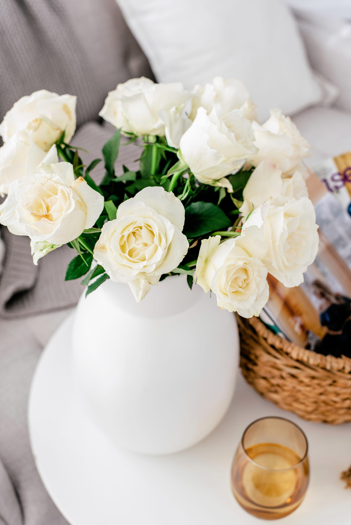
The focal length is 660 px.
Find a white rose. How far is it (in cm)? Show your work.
Location: (143, 240)
Endpoints: (120, 282), (169, 192)
Size in the image = √((169 − 120)² + (282 − 192)²) = 102 px
True size ≈ 9.1 cm
Depth = focal length × true size ÷ size in the image = 660 × 9.1 ÷ 102 = 58.9 cm
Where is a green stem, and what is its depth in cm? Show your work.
Location: (154, 159)
Endpoints: (153, 174), (154, 144)
Size in the image = √((154 − 153)² + (174 − 144)²) = 30 px
True size ≈ 3.3 cm
Depth = focal length × true size ÷ size in the image = 660 × 3.3 ÷ 30 = 72.6 cm
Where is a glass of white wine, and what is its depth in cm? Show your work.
Location: (271, 468)
Endpoints: (265, 518), (277, 418)
Size in the image = √((277 − 265)² + (518 − 418)²) = 101 px
True size ≈ 11.8 cm
Depth = focal length × true size ÷ size in the image = 660 × 11.8 ÷ 101 = 77.1 cm
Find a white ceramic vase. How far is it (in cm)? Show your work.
Location: (154, 363)
Endpoints: (108, 280), (194, 443)
Size in the image = √((194 − 108)² + (443 − 280)²) = 184 px
True size ≈ 20.5 cm
Depth = focal length × true size ÷ size in the image = 660 × 20.5 ÷ 184 = 73.5 cm
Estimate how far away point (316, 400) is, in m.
0.816
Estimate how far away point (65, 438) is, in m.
0.866
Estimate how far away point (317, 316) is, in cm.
88.5
